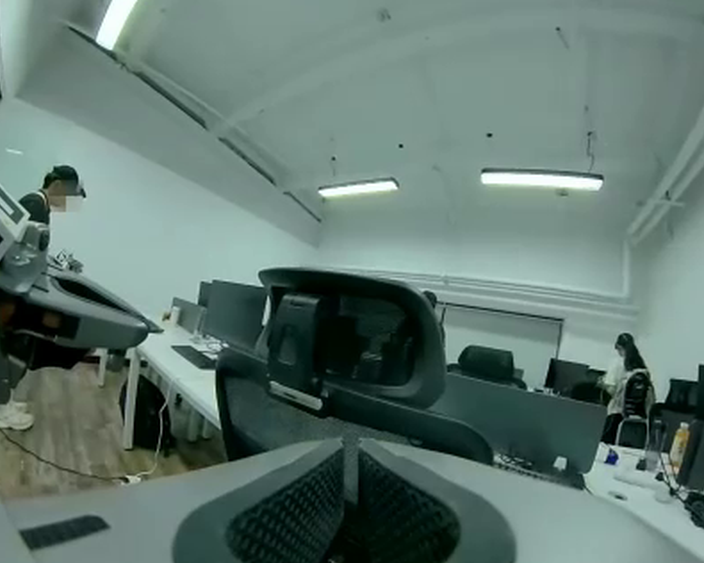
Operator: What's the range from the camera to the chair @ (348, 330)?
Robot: about 13.7 in
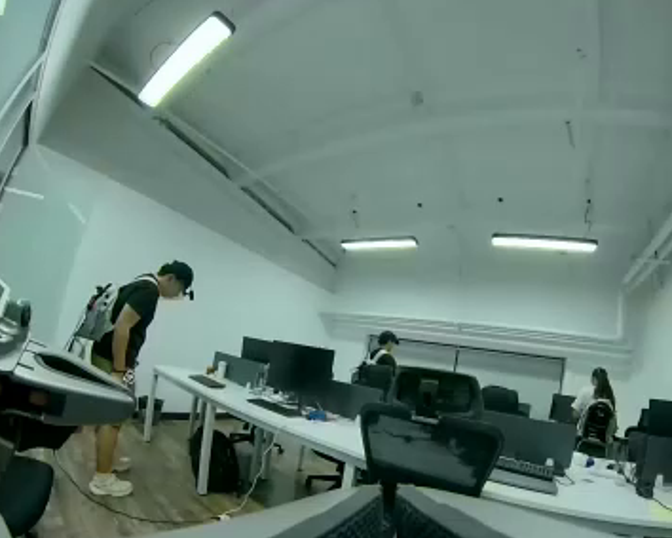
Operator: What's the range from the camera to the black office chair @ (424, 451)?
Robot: about 32.2 in
